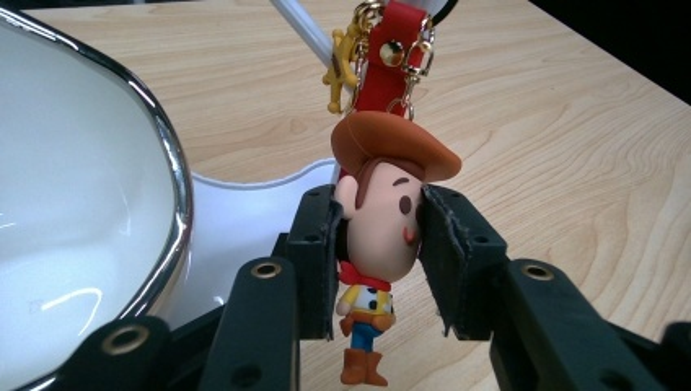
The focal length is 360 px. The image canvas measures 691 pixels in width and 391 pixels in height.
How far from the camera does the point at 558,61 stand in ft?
1.27

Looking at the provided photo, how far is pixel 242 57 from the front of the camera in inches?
10.85

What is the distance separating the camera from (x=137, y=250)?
142 millimetres

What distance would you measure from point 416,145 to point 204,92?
0.648ft

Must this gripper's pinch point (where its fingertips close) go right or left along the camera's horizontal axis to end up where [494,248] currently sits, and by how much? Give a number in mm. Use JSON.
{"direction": "right", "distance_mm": 21}

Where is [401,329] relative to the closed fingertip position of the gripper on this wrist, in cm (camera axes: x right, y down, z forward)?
(1.7, 5.7, 5.7)

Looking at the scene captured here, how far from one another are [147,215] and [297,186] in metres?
0.08

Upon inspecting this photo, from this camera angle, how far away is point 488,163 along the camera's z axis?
0.849 ft

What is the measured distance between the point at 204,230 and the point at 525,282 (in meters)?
0.14

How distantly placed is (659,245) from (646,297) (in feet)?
0.17

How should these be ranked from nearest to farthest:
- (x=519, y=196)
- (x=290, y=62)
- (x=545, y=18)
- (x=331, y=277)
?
1. (x=331, y=277)
2. (x=519, y=196)
3. (x=290, y=62)
4. (x=545, y=18)

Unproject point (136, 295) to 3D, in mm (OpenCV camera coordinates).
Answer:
(-55, 26, 91)

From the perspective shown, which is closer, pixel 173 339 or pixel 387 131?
pixel 173 339

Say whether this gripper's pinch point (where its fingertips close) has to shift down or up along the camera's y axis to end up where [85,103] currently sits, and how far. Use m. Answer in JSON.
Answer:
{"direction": "up", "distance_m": 0.039}

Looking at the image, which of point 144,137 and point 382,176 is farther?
point 144,137

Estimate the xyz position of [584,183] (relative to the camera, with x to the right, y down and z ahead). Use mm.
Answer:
(181, -10, 267)

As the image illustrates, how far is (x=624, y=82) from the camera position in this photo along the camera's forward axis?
0.39 m

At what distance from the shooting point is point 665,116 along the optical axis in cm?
35.8

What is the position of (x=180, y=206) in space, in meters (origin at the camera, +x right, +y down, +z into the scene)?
(-0.050, 0.003, 0.106)

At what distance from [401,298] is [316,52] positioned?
0.410ft

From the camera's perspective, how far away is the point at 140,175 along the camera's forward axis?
0.457 feet

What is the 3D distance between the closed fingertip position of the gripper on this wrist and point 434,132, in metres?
0.17

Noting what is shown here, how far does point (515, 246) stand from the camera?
0.22m

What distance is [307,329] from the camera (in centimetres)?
8.1

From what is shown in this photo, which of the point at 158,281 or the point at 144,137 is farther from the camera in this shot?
the point at 144,137

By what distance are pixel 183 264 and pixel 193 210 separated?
0.02 m

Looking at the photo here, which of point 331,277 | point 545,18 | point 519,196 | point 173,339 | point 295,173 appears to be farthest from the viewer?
point 545,18
